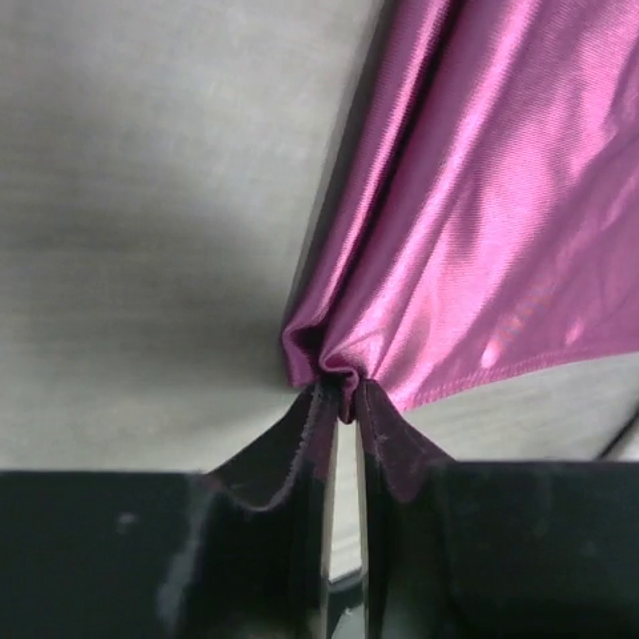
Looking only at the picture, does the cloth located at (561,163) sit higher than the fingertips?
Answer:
Yes
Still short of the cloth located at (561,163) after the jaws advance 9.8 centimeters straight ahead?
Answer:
No
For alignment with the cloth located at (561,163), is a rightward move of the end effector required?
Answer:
Yes
